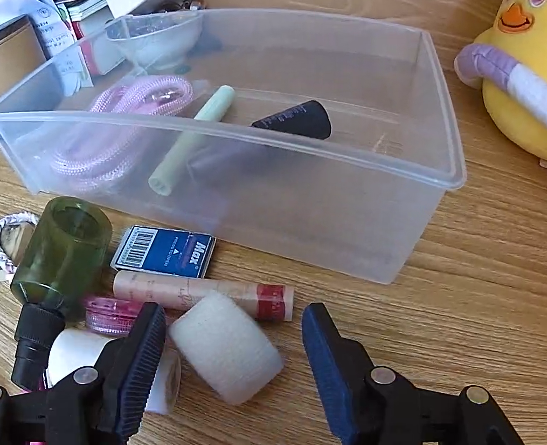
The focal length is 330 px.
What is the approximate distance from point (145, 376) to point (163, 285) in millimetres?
61

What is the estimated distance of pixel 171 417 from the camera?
0.375 feet

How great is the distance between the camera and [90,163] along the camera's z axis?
0.509ft

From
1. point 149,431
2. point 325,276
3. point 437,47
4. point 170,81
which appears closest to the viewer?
point 149,431

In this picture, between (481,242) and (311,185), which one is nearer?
(311,185)

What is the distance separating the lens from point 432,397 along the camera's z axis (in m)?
0.073

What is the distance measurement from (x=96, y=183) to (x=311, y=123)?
13.1cm

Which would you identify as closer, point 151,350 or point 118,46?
point 151,350

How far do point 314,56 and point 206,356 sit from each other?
218 millimetres

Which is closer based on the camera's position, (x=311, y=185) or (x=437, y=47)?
(x=311, y=185)

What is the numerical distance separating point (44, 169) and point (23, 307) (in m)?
0.105

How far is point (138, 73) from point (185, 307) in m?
0.247

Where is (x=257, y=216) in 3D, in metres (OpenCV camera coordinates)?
(-0.007, -0.003, 0.143)

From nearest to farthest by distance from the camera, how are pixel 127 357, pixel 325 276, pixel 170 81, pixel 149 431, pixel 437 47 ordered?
pixel 127 357 < pixel 149 431 < pixel 325 276 < pixel 170 81 < pixel 437 47

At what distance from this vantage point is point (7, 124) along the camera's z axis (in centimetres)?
14.5

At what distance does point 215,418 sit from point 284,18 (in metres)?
0.246

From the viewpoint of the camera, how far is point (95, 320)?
0.117 metres

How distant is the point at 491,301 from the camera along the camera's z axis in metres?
0.142

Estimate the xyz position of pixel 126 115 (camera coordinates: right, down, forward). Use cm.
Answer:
(-5.9, -4.4, 12.1)

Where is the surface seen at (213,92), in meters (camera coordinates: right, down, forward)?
(-0.050, -0.114, 0.273)

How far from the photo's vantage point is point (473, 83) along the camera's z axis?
0.228m

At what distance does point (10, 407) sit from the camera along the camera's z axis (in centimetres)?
5.4

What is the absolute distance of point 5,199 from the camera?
204 mm
